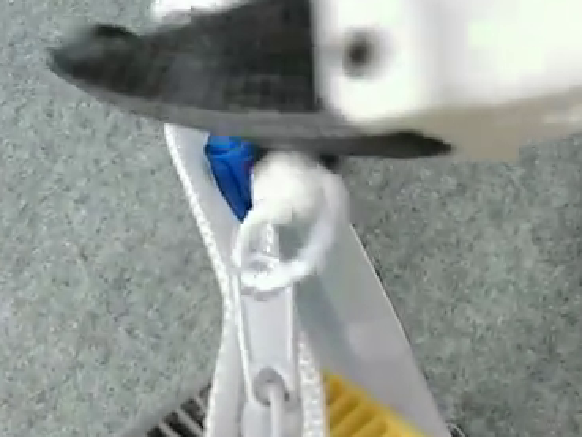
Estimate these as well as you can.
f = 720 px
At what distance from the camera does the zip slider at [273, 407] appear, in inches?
4.1 inches.

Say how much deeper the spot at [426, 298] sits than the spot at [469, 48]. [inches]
9.5 inches.

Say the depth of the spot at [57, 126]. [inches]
15.8 inches.

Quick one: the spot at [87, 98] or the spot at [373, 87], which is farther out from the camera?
The spot at [87, 98].

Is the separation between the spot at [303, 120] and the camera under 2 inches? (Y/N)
N.

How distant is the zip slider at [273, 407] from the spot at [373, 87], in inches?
1.9 inches.

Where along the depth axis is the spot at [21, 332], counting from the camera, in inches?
14.0 inches.

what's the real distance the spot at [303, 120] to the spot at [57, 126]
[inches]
12.7 inches.

